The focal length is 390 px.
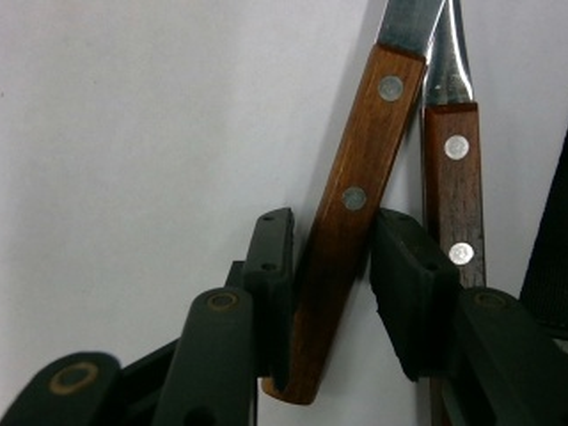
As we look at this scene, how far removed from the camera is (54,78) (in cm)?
11.0

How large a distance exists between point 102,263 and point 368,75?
3.67 inches

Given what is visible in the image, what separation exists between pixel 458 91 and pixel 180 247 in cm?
8.8

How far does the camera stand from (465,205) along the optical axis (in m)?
0.098

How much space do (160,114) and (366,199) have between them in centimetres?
6.1

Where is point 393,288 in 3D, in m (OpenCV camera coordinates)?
(0.023, 0.016, 0.080)

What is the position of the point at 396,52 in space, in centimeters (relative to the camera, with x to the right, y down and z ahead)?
(2.8, -4.0, 9.5)

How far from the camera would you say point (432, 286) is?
66 mm

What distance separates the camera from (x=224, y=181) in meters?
0.110

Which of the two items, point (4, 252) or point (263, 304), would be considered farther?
point (4, 252)

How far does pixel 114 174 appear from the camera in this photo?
113mm

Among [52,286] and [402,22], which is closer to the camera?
[402,22]

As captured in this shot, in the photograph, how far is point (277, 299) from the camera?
0.069 metres

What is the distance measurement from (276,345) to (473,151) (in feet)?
0.224

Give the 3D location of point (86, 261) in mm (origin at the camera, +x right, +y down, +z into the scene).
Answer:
(-59, 15, 118)

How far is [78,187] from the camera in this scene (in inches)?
4.50

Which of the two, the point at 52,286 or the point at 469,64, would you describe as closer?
the point at 469,64

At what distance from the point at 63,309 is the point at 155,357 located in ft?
0.237

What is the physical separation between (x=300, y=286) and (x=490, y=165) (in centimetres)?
6.0

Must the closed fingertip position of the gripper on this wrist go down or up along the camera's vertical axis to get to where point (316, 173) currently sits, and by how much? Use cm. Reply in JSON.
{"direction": "up", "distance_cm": 1.9}

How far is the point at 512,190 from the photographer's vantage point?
102mm

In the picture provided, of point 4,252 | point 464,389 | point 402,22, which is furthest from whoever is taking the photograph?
point 4,252

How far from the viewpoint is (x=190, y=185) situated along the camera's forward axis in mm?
111

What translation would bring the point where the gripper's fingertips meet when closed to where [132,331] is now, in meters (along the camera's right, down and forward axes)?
(-0.061, 0.029, 0.007)

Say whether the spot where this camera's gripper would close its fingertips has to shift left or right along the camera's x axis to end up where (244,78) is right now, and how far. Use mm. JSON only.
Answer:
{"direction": "left", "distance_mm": 26}

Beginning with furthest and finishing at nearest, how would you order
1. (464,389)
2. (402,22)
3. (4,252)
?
1. (4,252)
2. (402,22)
3. (464,389)

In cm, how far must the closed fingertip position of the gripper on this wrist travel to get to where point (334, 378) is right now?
4.3
